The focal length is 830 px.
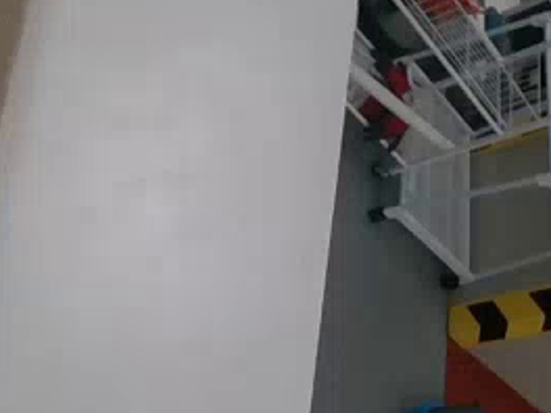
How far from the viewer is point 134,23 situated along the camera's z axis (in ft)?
1.387

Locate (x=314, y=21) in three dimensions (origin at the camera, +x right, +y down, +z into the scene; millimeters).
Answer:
(25, -123, 562)

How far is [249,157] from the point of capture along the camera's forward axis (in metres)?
0.466

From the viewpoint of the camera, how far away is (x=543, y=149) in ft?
8.129

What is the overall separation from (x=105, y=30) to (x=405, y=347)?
73.74 inches

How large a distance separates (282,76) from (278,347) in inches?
6.87

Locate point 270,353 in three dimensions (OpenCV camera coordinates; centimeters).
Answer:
(-0.3, 7.8, 43.2)

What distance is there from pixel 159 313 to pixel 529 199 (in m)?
2.183

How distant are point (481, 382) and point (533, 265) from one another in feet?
1.356

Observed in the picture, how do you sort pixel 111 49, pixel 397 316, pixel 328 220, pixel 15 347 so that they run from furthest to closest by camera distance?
pixel 397 316 > pixel 328 220 > pixel 111 49 > pixel 15 347

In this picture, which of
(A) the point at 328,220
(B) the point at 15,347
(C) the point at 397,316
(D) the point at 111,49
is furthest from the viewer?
(C) the point at 397,316

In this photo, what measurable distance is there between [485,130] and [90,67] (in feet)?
7.259

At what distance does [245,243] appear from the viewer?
44.1 centimetres

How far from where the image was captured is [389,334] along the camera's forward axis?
2118mm

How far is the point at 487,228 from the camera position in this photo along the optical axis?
2.466 meters

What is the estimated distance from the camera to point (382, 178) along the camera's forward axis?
90.21 inches

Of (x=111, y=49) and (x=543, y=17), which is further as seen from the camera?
(x=543, y=17)

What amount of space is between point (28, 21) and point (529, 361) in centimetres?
229.3

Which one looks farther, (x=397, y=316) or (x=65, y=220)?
(x=397, y=316)

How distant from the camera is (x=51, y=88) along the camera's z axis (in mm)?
368

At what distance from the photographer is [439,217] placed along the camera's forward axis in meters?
2.340

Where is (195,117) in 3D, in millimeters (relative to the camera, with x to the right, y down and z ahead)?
(-43, -46, 439)

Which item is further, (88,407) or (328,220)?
(328,220)
